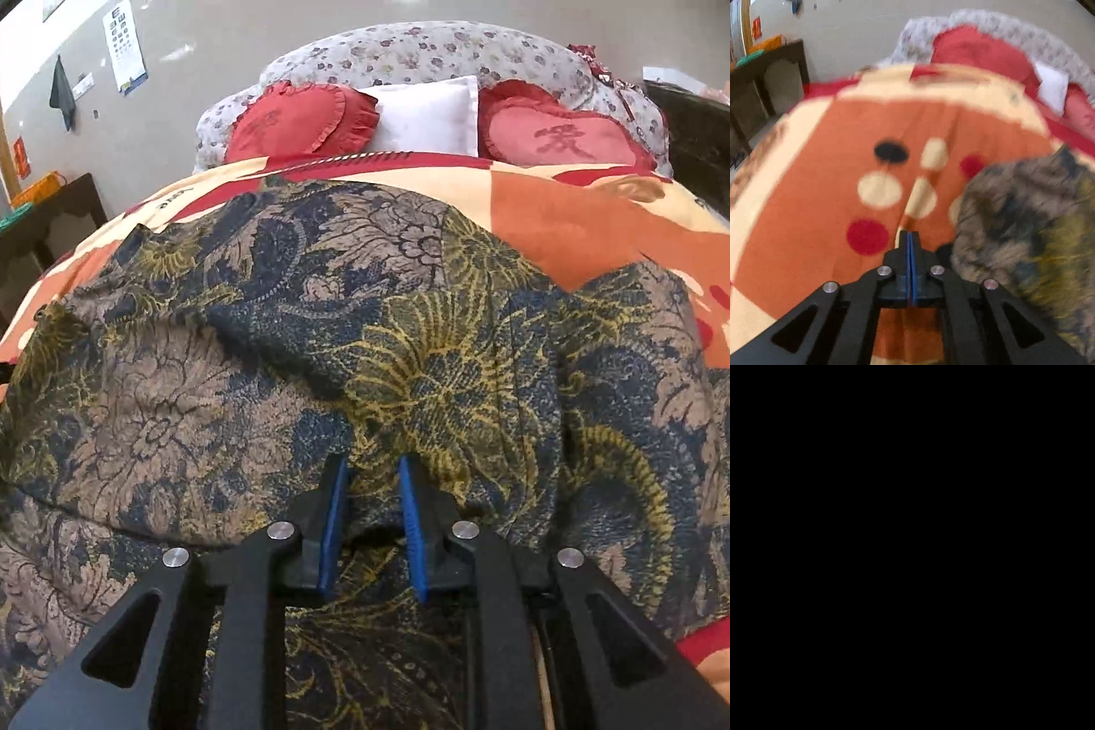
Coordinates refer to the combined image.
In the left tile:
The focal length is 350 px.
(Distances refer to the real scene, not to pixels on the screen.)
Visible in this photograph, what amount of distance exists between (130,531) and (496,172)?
0.313 meters

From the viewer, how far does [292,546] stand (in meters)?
0.073

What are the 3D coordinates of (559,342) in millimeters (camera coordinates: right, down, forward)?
(78, -10, 124)

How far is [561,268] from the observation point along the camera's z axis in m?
0.167

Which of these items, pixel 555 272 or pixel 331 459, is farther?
pixel 555 272

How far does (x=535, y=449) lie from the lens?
10.1 centimetres

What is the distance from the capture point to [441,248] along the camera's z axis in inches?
6.25

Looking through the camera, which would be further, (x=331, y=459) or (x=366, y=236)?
(x=366, y=236)

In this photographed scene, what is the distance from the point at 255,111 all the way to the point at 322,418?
850 mm

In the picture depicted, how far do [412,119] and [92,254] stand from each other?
0.609m

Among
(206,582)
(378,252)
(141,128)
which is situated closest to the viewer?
(206,582)

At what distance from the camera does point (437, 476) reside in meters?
0.109

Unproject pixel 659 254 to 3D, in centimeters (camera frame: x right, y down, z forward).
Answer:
(21.3, -8.3, 17.4)

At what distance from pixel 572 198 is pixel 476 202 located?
8.3 cm

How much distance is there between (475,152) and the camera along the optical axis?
594 millimetres

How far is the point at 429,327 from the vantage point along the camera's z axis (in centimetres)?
13.7

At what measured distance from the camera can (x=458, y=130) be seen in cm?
57.3
